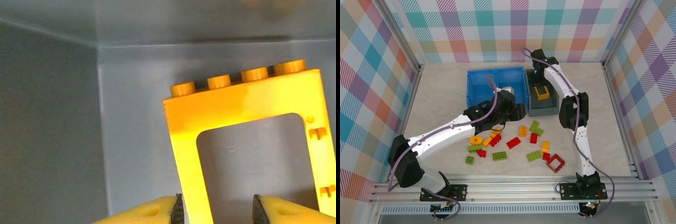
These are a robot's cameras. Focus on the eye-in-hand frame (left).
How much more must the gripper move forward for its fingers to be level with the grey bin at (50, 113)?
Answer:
28 millimetres
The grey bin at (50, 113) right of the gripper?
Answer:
Nope
